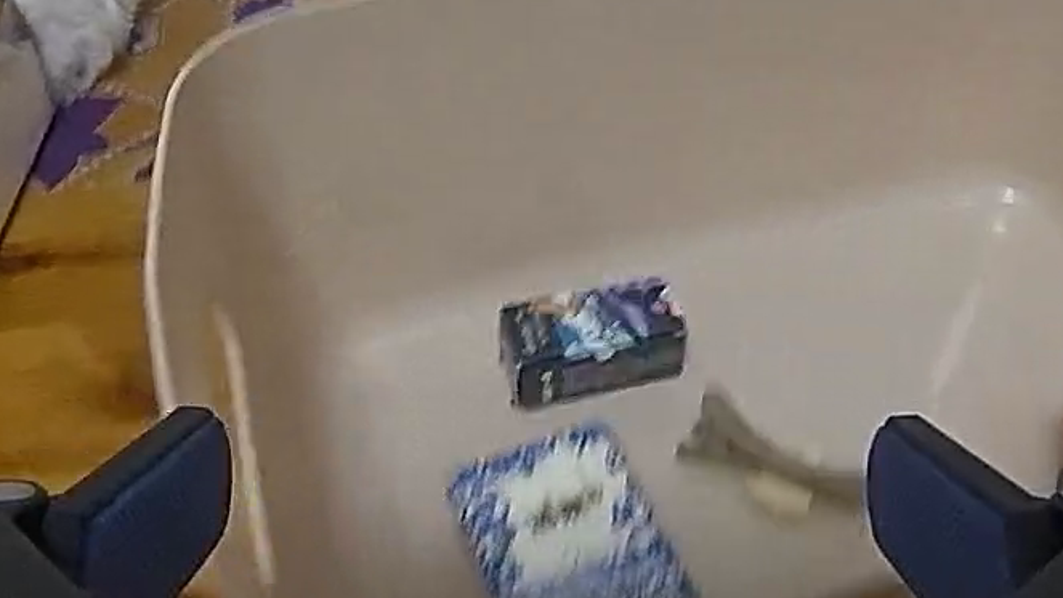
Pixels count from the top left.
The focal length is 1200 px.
<question>Hooking the beige plastic bin near (295, 124) and towing it leftward across the picture would take it which way, away from the centre or toward the centre?</question>
<answer>away from the centre</answer>
<question>In image terms, which way, left or right, should the gripper shift to go from the pale hair clip over to the blue-and-white card pack?</question>
<answer>left</answer>
<question>Would a small pan to the left move the pale hair clip closer to the edge of the picture?</question>
<answer>yes</answer>
